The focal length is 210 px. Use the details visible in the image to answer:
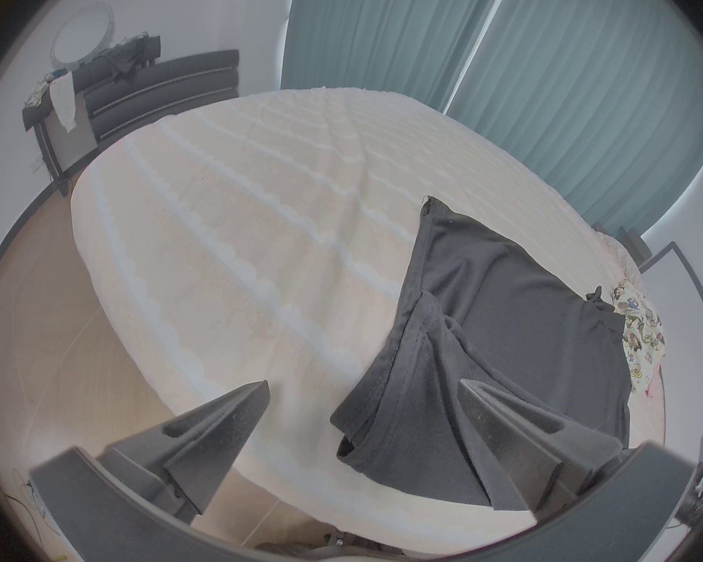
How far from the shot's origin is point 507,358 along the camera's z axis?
16.4cm

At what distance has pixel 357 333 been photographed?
0.153 metres

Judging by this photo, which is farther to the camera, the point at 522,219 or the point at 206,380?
the point at 522,219

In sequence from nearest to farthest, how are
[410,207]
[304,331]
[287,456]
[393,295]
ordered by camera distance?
1. [287,456]
2. [304,331]
3. [393,295]
4. [410,207]

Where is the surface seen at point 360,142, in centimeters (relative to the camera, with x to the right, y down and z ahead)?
(1.4, -24.9, 33.0)

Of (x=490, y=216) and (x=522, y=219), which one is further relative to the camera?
(x=522, y=219)

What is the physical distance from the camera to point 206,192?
0.640 feet

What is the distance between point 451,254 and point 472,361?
0.122 metres

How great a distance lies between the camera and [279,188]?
22.2 cm

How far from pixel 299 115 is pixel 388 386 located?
0.509 m

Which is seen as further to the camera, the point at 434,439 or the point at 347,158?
the point at 347,158

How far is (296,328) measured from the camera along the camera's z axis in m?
0.144

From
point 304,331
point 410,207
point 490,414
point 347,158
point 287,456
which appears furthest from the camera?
point 347,158

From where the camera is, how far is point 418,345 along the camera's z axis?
0.147 m

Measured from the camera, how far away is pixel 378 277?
0.185 meters

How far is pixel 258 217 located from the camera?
0.191 metres

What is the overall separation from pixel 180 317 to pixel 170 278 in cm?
3.8

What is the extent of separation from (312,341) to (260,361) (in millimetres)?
38

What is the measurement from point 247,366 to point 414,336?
4.76 inches

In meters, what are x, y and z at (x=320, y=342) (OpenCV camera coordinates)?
(-0.022, 0.043, 0.143)

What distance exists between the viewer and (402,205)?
0.257 metres

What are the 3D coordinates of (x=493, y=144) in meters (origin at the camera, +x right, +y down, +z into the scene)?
(0.737, -0.722, 0.823)

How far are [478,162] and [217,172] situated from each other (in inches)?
25.41
